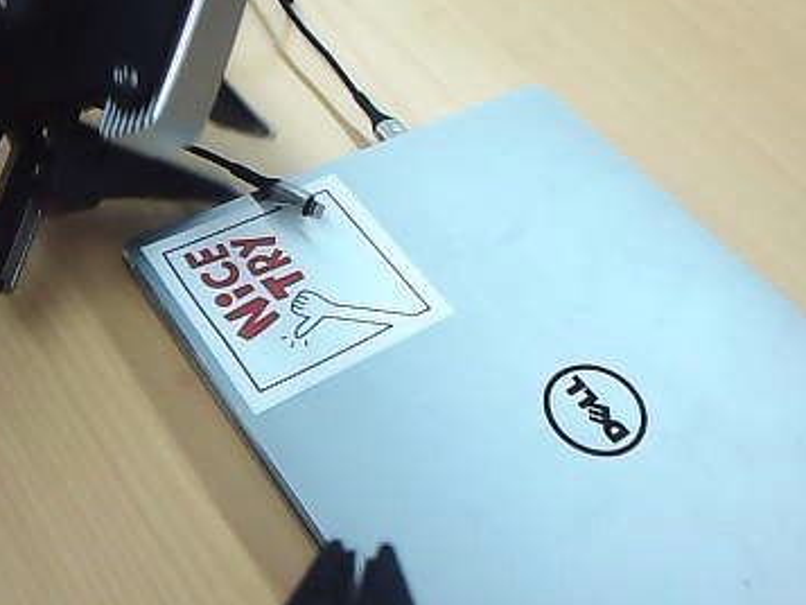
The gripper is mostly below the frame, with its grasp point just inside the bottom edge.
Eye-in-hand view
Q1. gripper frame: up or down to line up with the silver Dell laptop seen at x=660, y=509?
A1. down

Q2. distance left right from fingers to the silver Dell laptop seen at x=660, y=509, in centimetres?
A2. 7.6 to the right

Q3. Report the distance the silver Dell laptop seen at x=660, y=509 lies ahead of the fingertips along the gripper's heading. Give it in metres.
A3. 0.191

